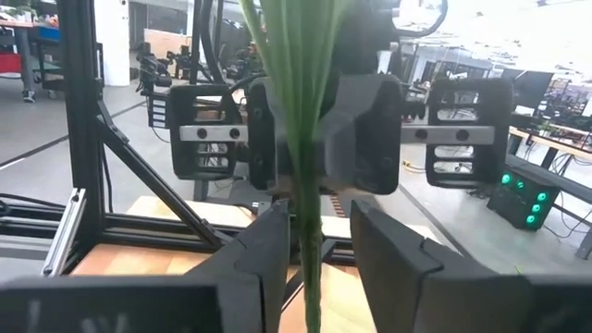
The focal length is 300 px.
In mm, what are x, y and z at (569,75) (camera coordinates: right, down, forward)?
(3206, -1052, 3470)

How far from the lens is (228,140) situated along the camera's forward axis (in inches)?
7.13

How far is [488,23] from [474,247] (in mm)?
2997

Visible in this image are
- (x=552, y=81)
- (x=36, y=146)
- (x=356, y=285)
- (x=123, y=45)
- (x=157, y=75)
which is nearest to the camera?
(x=356, y=285)

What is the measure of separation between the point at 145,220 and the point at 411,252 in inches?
24.42

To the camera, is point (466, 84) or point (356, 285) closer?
point (466, 84)

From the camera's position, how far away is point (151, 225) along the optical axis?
1.910 feet

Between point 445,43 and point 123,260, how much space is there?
4644 millimetres

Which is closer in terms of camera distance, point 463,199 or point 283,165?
point 283,165

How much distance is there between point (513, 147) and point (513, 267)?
73.01 inches

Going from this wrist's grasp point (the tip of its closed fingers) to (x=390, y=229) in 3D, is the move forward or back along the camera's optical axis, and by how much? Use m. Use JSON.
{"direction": "back", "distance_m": 0.028}

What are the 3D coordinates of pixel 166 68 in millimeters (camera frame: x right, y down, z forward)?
(-725, -542, 1673)

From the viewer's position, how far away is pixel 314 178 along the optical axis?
0.10 meters

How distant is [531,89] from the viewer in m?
3.44

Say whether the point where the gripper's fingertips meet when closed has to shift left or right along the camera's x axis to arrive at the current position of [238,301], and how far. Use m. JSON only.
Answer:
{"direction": "left", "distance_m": 0.019}

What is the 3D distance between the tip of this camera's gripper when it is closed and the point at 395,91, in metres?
0.08

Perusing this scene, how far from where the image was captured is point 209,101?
7.39 inches

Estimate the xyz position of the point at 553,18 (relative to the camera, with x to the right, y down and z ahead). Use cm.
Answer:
(302.0, -172.2, 347.1)

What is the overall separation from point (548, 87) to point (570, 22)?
2.619 feet

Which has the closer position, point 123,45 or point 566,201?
point 566,201

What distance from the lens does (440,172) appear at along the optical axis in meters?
0.17

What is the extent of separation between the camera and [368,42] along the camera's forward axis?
17.7cm

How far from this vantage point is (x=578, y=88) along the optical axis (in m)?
3.33

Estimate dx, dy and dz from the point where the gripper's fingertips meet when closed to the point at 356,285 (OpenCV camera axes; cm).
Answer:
(5.9, 11.7, 22.9)

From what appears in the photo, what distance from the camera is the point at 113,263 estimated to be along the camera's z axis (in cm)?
49.7

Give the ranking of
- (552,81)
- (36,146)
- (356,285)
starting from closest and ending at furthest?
(356,285) < (36,146) < (552,81)

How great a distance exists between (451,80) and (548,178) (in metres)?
3.60
